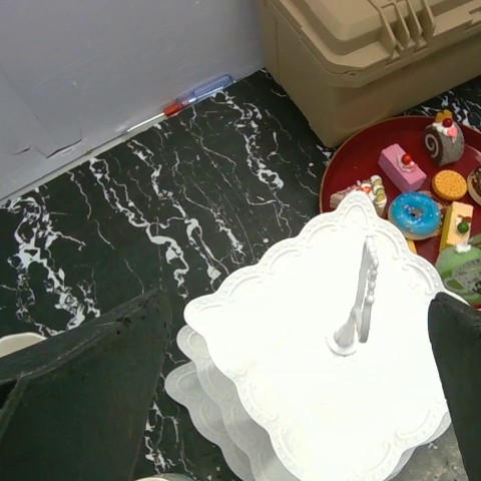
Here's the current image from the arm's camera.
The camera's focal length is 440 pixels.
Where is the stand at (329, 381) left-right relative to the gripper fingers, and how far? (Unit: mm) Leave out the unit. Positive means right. 17
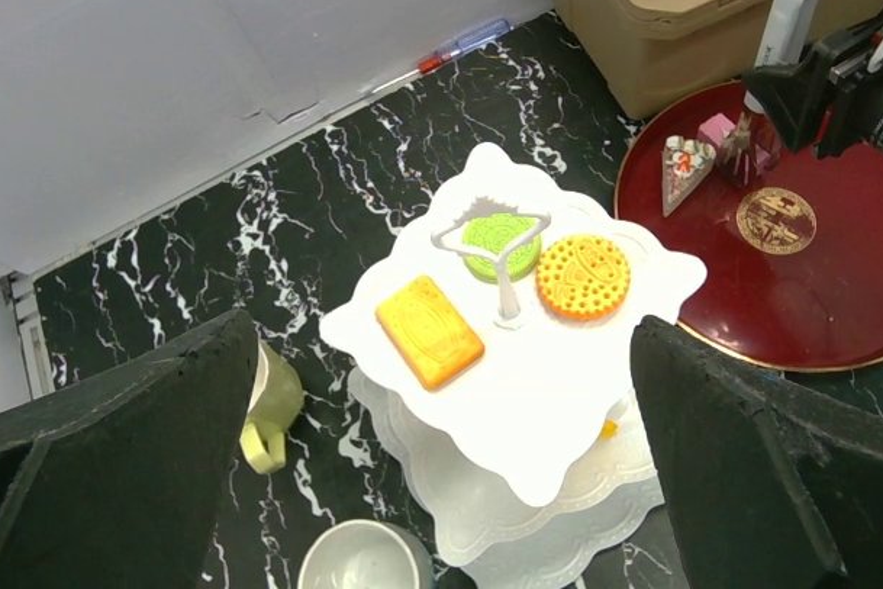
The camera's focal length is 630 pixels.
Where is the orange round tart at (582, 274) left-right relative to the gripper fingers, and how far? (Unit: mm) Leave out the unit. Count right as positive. 69
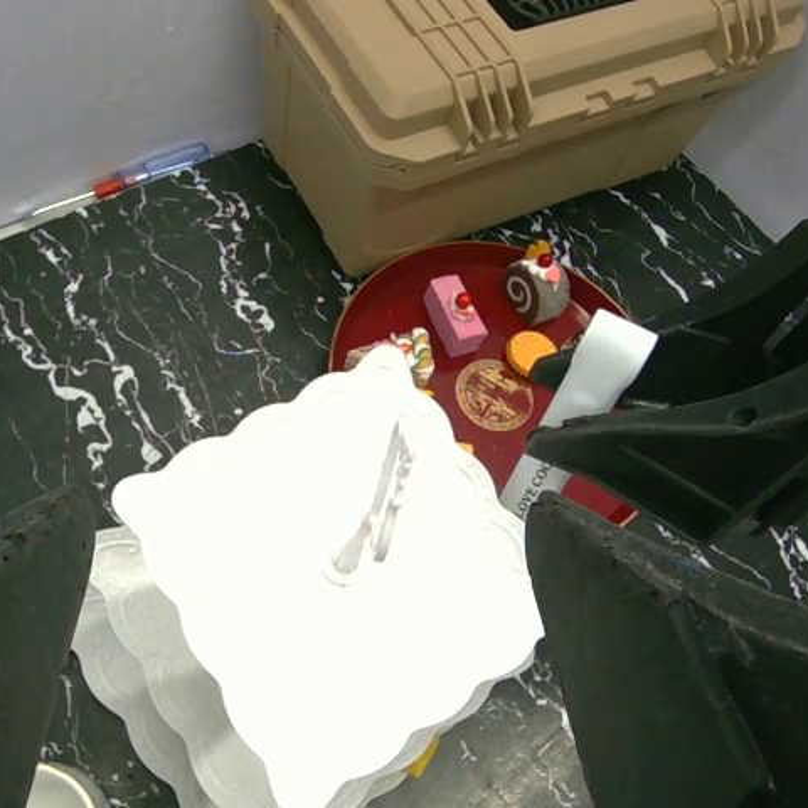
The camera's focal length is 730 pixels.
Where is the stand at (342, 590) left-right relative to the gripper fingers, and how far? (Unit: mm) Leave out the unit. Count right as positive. 12
